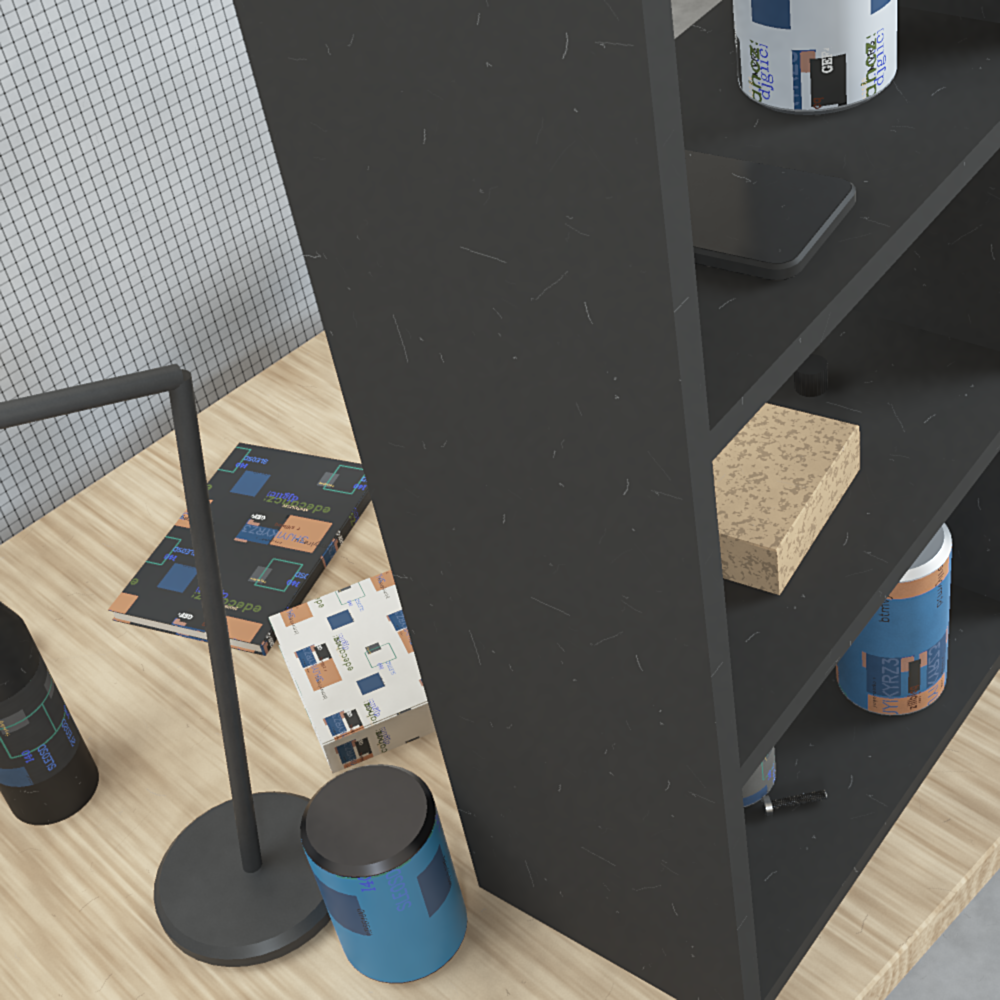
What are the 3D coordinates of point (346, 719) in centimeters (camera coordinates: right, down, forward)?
(-9.7, 13.9, 103.5)

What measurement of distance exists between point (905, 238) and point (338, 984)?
0.522 metres

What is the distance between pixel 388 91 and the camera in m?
0.573

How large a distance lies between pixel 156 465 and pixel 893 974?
0.703 meters

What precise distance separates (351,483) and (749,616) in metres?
0.500

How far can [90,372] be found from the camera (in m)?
1.367

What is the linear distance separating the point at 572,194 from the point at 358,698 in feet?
1.843

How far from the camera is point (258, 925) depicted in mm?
943

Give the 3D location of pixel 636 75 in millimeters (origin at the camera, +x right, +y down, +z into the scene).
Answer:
(41, -129, 497)

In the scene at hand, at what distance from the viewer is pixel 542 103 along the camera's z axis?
53.0 cm

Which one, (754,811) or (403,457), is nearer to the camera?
(403,457)

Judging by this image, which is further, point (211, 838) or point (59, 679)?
point (59, 679)

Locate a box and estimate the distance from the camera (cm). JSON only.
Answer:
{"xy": [779, 491], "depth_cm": 81.6}

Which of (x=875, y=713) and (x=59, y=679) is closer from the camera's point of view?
(x=875, y=713)

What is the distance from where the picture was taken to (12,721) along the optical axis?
38.74 inches

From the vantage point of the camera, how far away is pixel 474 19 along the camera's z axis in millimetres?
525

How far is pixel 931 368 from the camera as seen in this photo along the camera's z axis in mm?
918

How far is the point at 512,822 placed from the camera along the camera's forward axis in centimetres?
87.8

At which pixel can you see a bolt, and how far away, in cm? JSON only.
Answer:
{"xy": [791, 801], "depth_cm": 94.5}
